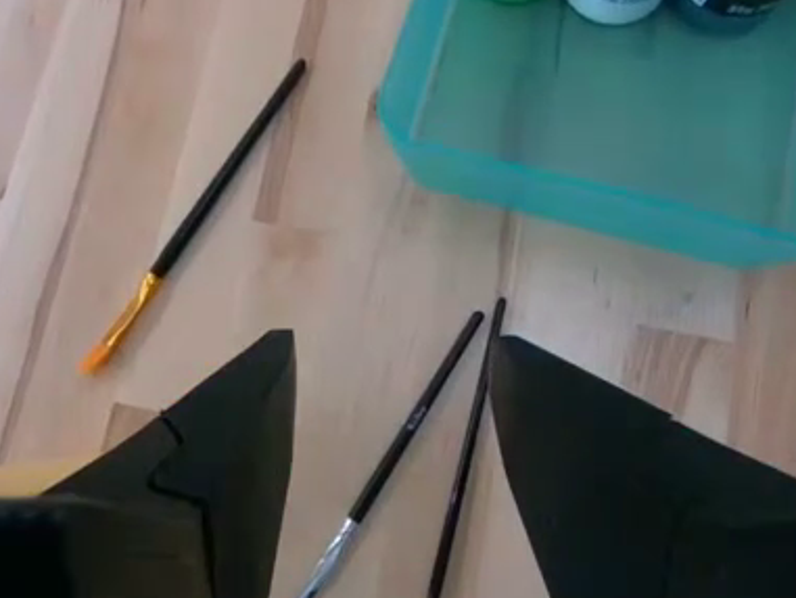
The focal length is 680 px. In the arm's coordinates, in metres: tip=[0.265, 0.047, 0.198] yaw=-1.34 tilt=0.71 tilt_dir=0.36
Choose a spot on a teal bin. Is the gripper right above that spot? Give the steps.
Teal bin: pixel (640, 153)
Spot straight below the gripper: (407, 441)
Offset right in the image: about 0.114 m
Offset up in the image: about 0.125 m
Image right, in the arm's axes = (cos(yaw), sin(yaw)) = (cos(-1.34), sin(-1.34)) = (0.229, -0.973)
Image up, in the arm's axes = (-sin(yaw), cos(yaw)) = (0.973, 0.229)
Move = offset right * image right + offset up * image up = 0.114 * (0.229, -0.973) + 0.125 * (0.973, 0.229) = (0.148, -0.082) m
Goal = tip + move = (0.265, 0.047) + (0.148, -0.082) = (0.413, -0.035) m
Length of the move = sqrt(0.148^2 + (-0.082)^2) = 0.169 m
Lined up (within 0.02 m)? 0.169 >= 0.02, so no
